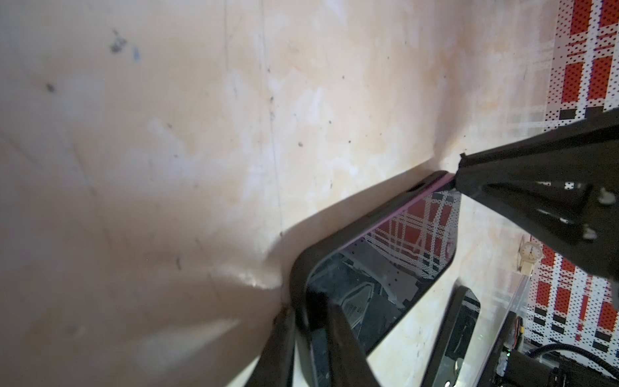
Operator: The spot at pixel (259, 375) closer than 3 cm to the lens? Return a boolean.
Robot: False
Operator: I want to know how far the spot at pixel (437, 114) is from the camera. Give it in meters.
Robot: Around 0.155 m.
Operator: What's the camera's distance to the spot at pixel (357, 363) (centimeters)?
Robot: Around 6.4 cm.
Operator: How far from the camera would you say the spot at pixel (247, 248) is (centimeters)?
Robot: Around 8.3 cm.
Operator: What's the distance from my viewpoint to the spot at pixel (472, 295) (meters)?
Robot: Around 0.236 m.
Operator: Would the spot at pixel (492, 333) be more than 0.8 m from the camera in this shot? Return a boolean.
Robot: False
